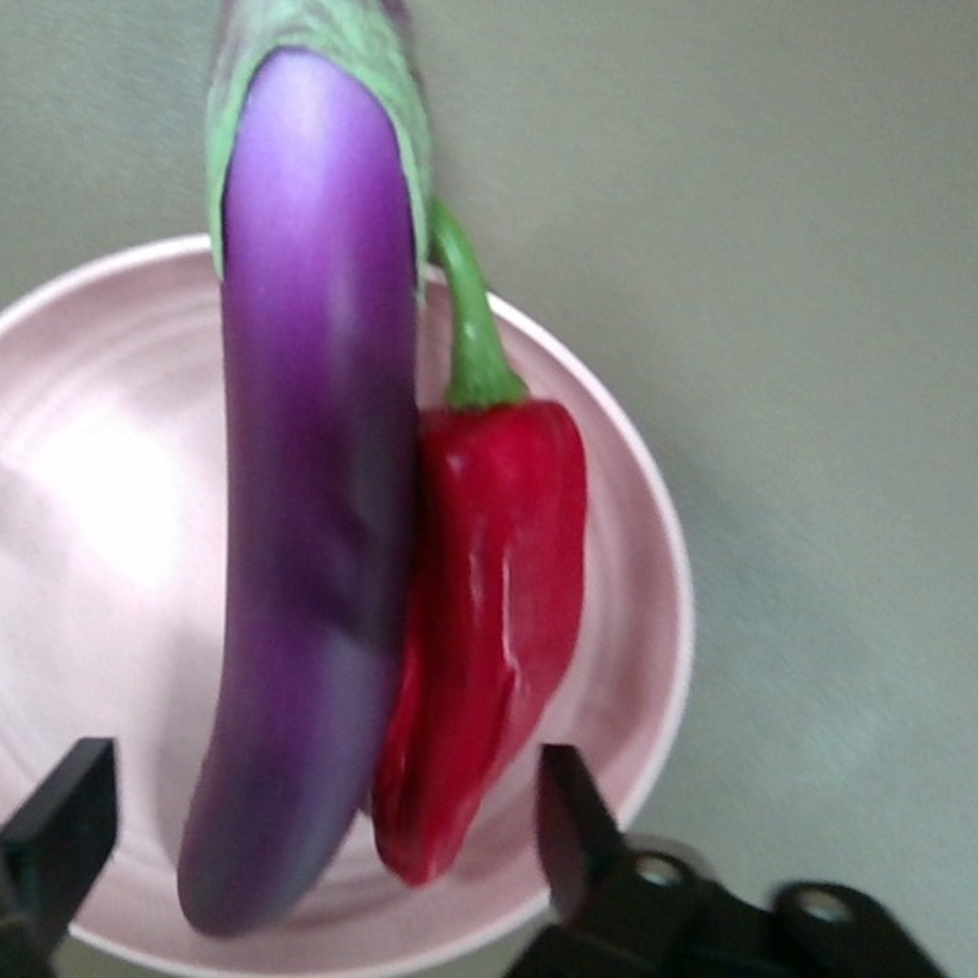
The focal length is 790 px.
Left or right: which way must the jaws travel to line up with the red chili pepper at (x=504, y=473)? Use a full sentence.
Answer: To center on the red chili pepper at (x=504, y=473), the arm must translate right.
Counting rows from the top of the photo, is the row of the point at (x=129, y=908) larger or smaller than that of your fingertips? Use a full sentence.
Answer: The row number is larger for the point at (x=129, y=908).
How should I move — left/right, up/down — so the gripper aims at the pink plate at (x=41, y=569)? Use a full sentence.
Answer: To line the gripper up with the pink plate at (x=41, y=569), it should move 7.7 cm to the left and 4.0 cm up.
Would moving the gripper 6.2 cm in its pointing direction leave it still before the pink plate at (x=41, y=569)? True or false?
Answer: false
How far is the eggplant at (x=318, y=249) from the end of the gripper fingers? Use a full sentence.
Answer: The gap from the gripper tips to the eggplant at (x=318, y=249) is around 10.9 cm.
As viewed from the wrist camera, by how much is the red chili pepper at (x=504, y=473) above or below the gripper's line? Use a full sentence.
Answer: Aligning the fingers with the red chili pepper at (x=504, y=473), as seen in the wrist camera, takes a vertical move of 6.7 cm up.
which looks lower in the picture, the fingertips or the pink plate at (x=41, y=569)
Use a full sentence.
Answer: In the picture, the fingertips appear lower than the pink plate at (x=41, y=569).
